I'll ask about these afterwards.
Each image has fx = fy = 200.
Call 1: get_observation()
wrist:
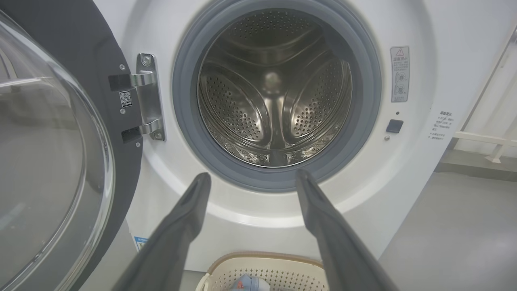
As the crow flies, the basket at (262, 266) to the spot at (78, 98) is 47 cm.
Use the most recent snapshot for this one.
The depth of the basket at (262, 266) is 47 cm.
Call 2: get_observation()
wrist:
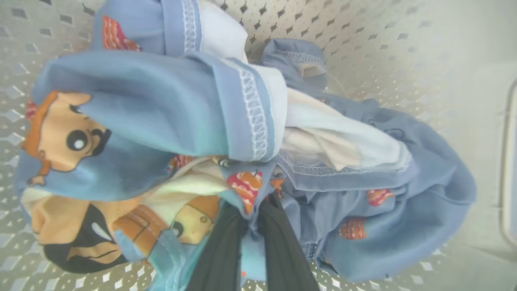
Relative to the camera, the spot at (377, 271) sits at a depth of 13 cm.
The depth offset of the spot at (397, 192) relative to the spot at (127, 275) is -4 cm.
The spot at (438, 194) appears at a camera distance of 12 cm.
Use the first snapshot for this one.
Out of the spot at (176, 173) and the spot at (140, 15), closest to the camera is the spot at (140, 15).
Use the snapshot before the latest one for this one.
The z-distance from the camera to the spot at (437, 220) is 84 cm.
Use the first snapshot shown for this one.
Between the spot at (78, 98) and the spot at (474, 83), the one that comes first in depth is the spot at (78, 98).
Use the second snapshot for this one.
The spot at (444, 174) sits 11 cm from the camera.
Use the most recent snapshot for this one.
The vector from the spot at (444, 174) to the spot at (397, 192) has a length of 3 cm.
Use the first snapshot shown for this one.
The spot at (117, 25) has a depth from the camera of 26 cm.
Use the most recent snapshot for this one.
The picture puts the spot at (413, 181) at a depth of 11 cm.
